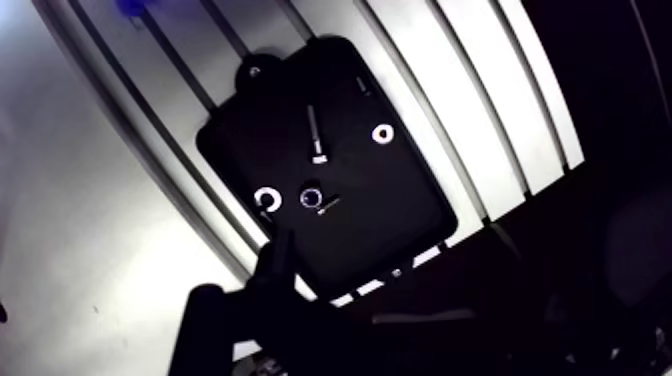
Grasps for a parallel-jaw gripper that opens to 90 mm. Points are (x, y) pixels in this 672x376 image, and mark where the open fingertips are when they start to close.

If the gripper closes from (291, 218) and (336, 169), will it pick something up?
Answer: Yes

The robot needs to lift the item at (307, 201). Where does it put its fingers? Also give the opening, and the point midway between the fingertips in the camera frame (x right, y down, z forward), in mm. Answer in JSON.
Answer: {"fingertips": [[284, 203], [347, 188]], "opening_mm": 56, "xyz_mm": [-5, 3, 329]}

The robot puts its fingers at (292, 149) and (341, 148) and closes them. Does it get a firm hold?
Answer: Yes

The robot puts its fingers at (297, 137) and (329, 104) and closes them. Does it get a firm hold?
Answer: No

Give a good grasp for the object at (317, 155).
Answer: [[297, 147], [337, 149]]

